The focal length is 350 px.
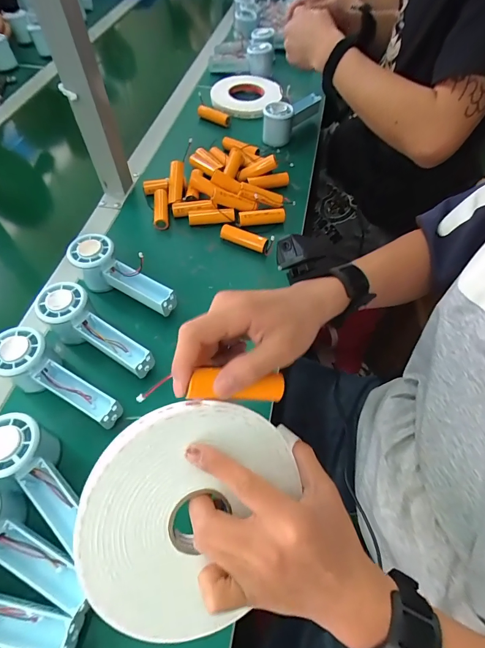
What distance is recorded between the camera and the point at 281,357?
0.801 feet

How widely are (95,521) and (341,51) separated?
0.647 meters

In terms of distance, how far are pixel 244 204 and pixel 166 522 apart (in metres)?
0.456

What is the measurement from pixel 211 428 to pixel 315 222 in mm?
604

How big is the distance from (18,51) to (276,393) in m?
1.151

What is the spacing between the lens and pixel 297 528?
0.214 m

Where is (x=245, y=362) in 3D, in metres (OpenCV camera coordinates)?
(0.002, 0.025, 0.237)

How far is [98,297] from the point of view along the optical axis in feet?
1.560

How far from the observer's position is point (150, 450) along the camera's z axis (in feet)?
0.735

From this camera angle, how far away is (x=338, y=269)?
0.316 meters

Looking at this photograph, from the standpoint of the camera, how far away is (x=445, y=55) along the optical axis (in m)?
0.456

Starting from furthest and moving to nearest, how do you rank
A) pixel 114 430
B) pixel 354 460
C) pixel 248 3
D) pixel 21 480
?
pixel 248 3, pixel 354 460, pixel 114 430, pixel 21 480

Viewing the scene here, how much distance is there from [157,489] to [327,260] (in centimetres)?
60.6

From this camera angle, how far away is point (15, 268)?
89.8 centimetres

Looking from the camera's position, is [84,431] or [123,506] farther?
[84,431]

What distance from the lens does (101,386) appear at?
1.366 ft

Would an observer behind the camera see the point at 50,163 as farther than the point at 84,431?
Yes

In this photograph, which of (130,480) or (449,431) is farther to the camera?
(449,431)

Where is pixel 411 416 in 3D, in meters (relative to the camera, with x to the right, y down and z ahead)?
(0.196, 0.107, 0.412)

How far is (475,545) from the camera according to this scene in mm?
301

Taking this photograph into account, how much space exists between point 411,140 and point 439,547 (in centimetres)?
47.8

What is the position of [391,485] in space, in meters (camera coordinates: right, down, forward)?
(0.154, 0.167, 0.365)

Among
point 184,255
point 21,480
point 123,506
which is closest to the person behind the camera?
point 123,506
